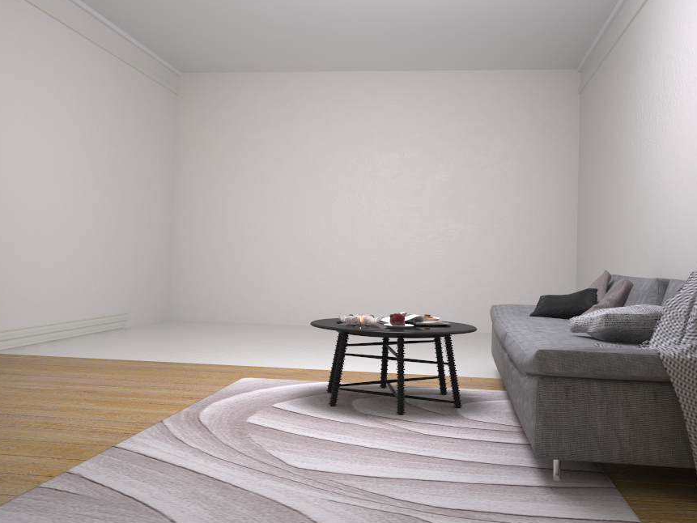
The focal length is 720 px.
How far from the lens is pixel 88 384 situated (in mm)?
4399

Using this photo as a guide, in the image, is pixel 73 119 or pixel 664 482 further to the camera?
pixel 73 119

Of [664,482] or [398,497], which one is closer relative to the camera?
[398,497]

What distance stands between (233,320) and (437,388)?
16.6 ft

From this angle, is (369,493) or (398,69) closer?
(369,493)

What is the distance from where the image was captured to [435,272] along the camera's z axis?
8802 mm

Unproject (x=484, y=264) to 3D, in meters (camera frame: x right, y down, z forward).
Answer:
(1.66, 0.03, 8.72)

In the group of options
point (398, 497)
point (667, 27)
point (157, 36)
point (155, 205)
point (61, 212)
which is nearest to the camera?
point (398, 497)

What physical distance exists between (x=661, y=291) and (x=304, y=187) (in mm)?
5722

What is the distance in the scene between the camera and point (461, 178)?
28.8 feet

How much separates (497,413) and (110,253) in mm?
5153

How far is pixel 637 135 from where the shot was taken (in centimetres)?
579

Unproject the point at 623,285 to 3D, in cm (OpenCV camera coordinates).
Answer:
(172, 15, 448)

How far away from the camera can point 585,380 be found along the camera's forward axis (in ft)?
8.39

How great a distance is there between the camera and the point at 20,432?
124 inches

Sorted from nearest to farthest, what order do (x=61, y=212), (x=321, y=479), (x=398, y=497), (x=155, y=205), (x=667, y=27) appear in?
(x=398, y=497) < (x=321, y=479) < (x=667, y=27) < (x=61, y=212) < (x=155, y=205)

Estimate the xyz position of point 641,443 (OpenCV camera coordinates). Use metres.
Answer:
(1.03, 0.63, 2.52)

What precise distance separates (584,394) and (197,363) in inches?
141

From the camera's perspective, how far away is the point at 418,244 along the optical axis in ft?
29.0

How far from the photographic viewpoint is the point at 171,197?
9.21 meters

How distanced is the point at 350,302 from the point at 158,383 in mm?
4625

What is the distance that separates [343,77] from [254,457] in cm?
690

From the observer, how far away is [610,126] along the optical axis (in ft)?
22.3
